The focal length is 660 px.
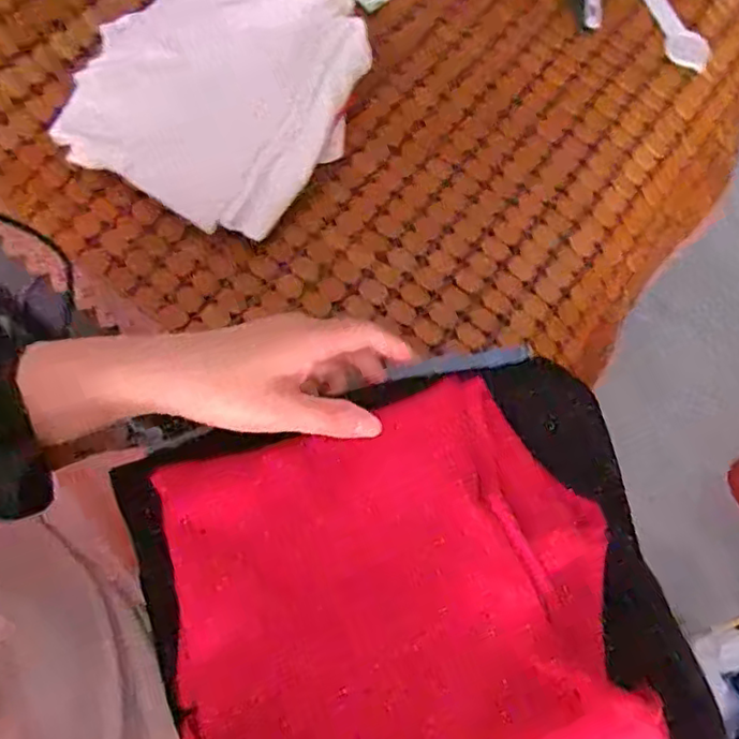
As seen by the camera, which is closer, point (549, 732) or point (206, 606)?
point (549, 732)

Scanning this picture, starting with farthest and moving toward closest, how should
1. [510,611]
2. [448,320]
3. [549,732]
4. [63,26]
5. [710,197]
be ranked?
[710,197] > [63,26] > [448,320] > [510,611] > [549,732]

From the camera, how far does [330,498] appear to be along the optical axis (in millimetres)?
348

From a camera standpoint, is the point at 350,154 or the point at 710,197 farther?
the point at 710,197

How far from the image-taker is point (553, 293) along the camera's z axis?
1.791ft

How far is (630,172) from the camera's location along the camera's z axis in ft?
1.866

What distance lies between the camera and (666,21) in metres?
0.603

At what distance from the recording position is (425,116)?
59.6 cm

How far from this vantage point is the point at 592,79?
0.597 m

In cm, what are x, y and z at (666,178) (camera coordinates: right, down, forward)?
(27.7, -17.7, 58.1)

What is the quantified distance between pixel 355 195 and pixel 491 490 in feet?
1.061

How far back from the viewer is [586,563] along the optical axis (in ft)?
1.071

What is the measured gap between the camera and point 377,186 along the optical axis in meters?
0.576

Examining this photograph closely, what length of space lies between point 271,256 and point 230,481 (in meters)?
0.258

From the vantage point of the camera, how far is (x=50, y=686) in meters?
0.337

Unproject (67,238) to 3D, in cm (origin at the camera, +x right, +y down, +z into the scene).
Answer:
(-24.9, -11.0, 58.0)

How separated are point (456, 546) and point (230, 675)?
12.3 cm

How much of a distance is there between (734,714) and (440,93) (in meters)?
0.707

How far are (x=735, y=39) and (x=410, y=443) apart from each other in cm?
55.4

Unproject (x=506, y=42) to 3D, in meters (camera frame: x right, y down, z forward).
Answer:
(0.133, -0.314, 0.613)

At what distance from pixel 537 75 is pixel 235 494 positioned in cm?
48.2

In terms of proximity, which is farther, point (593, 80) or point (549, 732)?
point (593, 80)

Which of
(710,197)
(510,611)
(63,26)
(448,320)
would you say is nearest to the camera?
(510,611)
